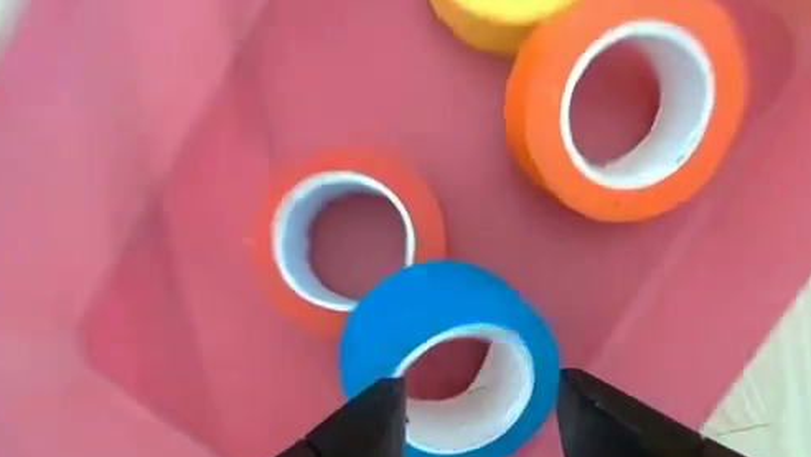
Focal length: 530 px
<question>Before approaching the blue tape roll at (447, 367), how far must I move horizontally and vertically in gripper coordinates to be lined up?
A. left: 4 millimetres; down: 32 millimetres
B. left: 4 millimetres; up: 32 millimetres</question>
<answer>A</answer>
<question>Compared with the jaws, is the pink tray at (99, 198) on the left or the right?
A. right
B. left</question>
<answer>B</answer>
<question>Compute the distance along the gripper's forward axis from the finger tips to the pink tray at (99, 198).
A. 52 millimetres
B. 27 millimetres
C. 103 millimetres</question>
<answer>C</answer>
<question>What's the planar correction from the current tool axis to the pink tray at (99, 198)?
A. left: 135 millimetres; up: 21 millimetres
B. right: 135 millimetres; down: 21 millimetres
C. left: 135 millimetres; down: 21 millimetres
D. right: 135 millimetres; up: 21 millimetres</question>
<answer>A</answer>
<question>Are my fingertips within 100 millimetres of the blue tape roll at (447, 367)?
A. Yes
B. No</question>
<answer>A</answer>
